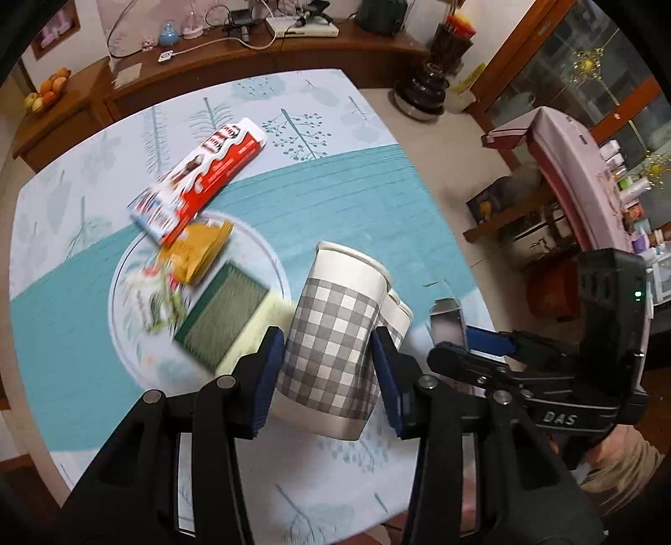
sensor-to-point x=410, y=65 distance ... 1194 mm
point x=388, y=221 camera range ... 299 mm
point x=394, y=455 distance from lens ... 218 mm
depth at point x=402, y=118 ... 1361 mm
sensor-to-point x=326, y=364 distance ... 117 mm
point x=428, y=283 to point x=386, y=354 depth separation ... 184 mm
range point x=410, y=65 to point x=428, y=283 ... 1598 mm
